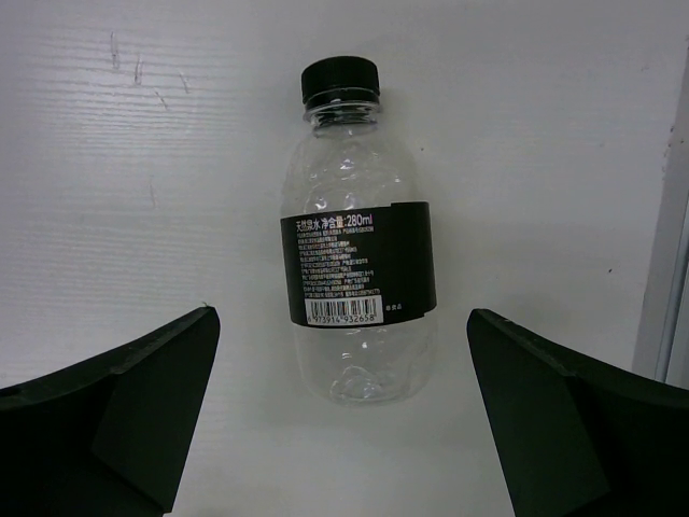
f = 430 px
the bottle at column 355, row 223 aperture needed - 6 cm
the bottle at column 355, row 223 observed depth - 15 cm
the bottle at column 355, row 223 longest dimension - 13 cm
